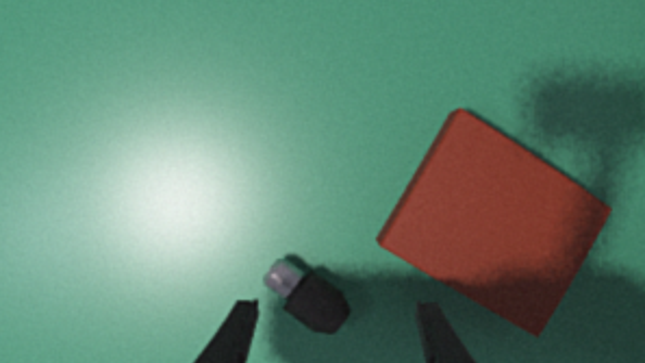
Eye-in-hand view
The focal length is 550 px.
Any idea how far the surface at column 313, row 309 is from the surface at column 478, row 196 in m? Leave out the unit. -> 0.077
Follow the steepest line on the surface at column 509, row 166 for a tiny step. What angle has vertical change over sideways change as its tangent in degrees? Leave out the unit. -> 0
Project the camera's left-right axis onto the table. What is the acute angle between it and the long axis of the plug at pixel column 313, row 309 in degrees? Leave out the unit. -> 38
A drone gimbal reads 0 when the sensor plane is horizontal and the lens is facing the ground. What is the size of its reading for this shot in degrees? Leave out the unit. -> 2
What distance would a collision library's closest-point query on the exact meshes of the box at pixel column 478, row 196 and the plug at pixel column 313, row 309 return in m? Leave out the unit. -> 0.025
